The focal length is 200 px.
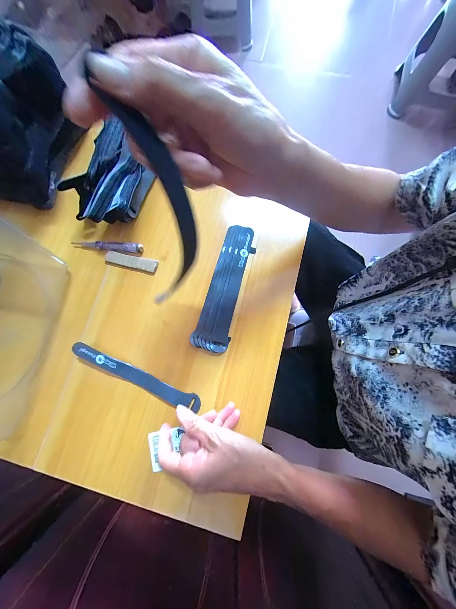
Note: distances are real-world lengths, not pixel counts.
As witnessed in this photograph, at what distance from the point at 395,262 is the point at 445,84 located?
3.932ft

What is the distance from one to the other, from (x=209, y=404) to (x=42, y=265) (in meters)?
0.350

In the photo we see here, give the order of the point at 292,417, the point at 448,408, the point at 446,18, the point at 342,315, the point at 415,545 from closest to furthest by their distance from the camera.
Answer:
the point at 448,408, the point at 415,545, the point at 342,315, the point at 292,417, the point at 446,18

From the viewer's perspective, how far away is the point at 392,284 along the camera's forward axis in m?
0.269

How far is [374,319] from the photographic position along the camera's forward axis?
0.259 meters

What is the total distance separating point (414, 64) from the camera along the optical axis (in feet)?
2.849

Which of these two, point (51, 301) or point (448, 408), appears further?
point (51, 301)

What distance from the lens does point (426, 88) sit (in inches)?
32.67

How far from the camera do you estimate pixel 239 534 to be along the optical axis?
0.269 metres

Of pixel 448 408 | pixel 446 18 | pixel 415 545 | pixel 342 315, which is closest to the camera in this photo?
pixel 448 408

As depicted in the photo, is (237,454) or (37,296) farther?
(37,296)

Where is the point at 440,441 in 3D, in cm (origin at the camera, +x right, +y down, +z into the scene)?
(17.5, 11.3, 16.8)

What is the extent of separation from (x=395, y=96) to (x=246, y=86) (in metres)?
1.311

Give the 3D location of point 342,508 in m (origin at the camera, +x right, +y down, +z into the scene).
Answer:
(0.120, 0.214, 0.214)

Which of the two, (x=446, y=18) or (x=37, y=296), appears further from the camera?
(x=446, y=18)

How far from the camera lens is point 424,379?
0.193m

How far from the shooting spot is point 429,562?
198 millimetres

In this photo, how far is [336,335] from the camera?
1.022ft

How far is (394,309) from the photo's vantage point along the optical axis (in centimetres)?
24.0

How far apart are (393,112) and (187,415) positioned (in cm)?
142.1

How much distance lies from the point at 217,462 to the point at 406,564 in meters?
0.218

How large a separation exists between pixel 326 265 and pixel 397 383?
0.875 feet

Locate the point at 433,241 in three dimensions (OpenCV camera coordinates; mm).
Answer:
(213, -65, 212)
